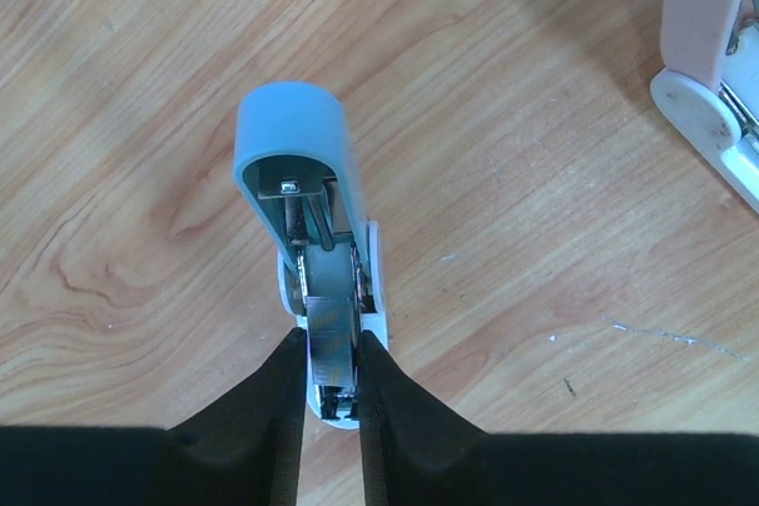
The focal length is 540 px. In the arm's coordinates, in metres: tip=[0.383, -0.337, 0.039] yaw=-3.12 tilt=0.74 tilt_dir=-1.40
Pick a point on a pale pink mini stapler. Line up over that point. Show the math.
Pale pink mini stapler: pixel (749, 46)
Spot straight below the gripper: (330, 338)
Offset right in the picture ~ 0.099 m
Offset up in the picture ~ 0.076 m
Picture right, in the arm's axes = (cos(yaw), sin(yaw)) = (cos(-3.12), sin(-3.12)) = (-1.000, -0.022)
Picture up, in the arm's axes = (-sin(yaw), cos(yaw)) = (0.022, -1.000)
Move = offset right * picture right + offset up * picture up = 0.099 * (-1.000, -0.022) + 0.076 * (0.022, -1.000) = (-0.097, -0.078) m
Target = tip + move = (0.383, -0.337) + (-0.097, -0.078) = (0.286, -0.415) m
Distance to move = sqrt((-0.097)**2 + (-0.078)**2) = 0.124 m
Lined up to begin with (within 0.02 m)? 0.124 >= 0.02, so no
